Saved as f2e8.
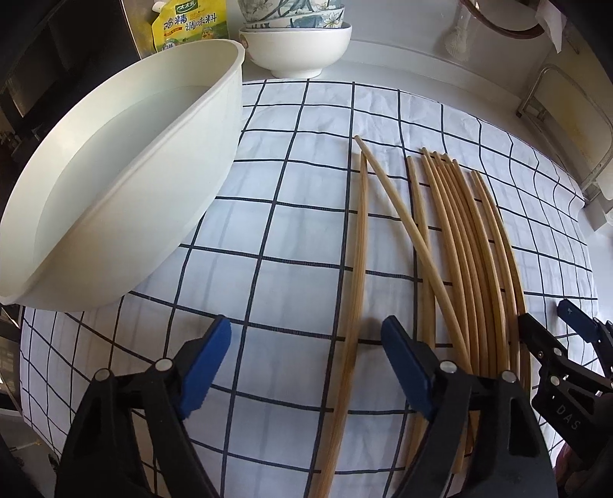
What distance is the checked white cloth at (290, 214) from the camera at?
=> 14.7 centimetres
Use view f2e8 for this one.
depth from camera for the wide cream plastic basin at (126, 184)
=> 6.4 centimetres
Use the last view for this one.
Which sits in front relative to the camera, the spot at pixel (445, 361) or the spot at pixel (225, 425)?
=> the spot at pixel (445, 361)
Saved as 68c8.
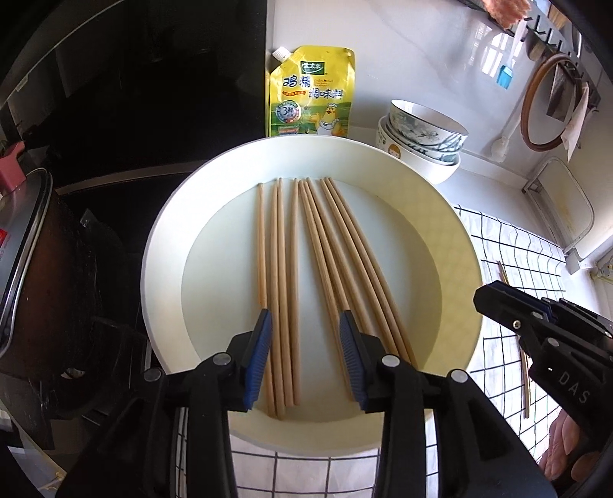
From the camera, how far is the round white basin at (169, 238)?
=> 17.6 centimetres
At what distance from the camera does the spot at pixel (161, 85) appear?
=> 19.0 centimetres
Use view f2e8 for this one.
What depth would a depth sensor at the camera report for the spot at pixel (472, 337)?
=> 11.1 centimetres
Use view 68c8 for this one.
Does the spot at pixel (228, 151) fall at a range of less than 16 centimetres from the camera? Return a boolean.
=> false
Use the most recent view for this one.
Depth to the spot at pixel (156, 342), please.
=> 11.7 centimetres
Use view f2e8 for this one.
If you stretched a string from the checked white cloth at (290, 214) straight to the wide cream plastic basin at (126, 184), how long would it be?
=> 10.0 centimetres
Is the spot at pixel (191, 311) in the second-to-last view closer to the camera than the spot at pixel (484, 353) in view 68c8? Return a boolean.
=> true
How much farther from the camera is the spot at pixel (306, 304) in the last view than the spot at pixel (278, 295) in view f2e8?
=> 7.4 centimetres
